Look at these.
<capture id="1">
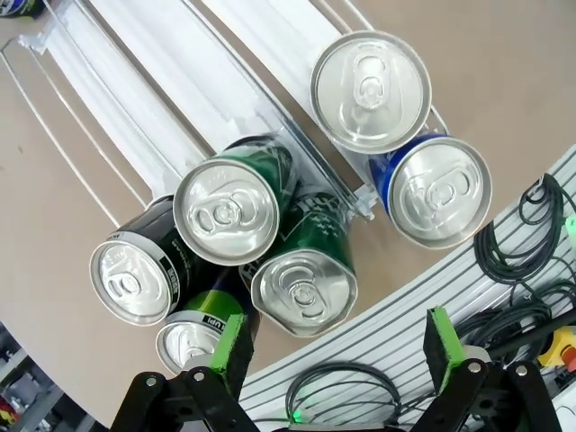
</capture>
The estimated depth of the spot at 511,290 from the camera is 44.4 cm.
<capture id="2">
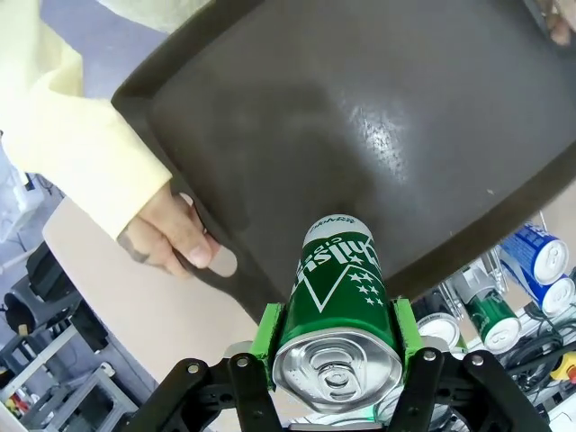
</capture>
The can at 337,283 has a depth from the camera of 13.2 cm.
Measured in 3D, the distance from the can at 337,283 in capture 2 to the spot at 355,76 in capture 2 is 18.2 cm.
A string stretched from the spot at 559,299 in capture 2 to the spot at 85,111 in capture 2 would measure 49.7 cm.
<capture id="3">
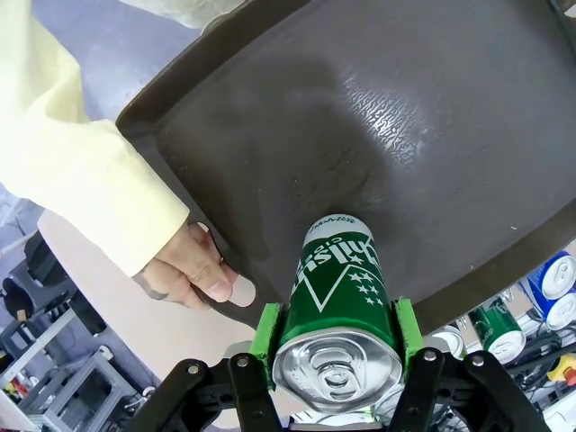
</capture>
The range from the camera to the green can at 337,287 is 12.9 cm.
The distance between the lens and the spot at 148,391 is 186.1 cm.
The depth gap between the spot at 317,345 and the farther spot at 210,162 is 14.6 cm.
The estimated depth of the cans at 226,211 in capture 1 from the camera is 14.7 cm.
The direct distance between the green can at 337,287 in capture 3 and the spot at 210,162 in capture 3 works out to 16.4 cm.
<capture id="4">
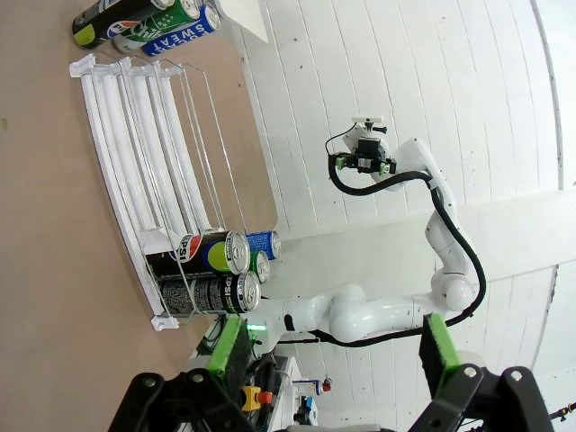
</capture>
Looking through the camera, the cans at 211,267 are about 38.4 cm away.
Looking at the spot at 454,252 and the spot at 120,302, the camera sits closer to the spot at 120,302.
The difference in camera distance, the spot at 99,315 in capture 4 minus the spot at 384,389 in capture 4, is -188.7 cm.
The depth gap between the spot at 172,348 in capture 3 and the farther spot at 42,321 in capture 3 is 132.9 cm.
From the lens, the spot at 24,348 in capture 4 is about 21.9 cm away.
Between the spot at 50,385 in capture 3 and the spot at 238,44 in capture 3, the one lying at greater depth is the spot at 50,385 in capture 3.
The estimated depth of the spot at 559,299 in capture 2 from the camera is 27.2 cm.
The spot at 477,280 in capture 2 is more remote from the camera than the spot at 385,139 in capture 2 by 11.6 cm.
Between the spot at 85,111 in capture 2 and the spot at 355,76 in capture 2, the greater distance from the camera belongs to the spot at 355,76 in capture 2.
